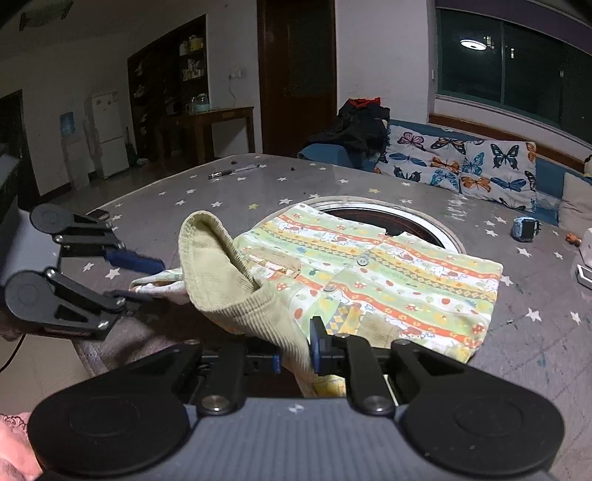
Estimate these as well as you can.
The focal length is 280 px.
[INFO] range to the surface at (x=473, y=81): 6.0 ft.
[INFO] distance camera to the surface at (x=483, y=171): 4.8 ft.
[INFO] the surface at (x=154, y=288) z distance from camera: 0.7 ft.
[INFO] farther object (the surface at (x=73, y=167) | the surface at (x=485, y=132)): The surface at (x=73, y=167).
